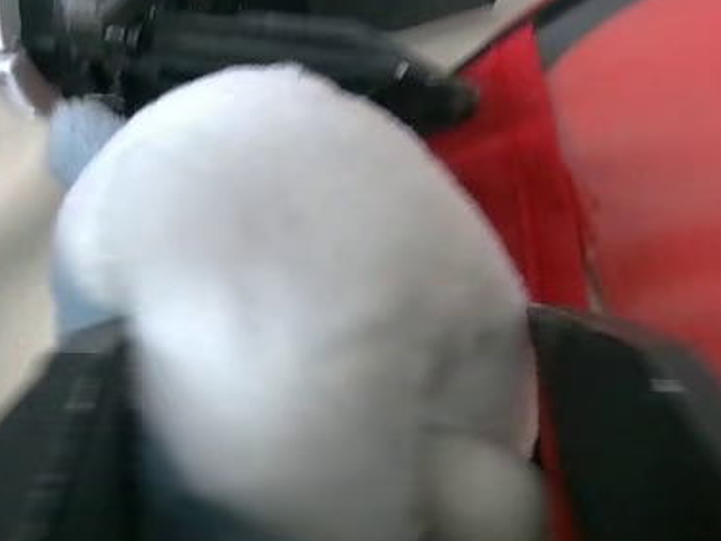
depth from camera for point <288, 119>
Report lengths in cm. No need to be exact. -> Roughly 9 cm
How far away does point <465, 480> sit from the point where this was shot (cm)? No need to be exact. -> Roughly 8 cm
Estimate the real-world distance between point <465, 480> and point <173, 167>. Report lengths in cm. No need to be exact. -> Roughly 5 cm
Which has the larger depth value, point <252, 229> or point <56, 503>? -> Point <252, 229>
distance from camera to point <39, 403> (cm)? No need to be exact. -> Roughly 7 cm
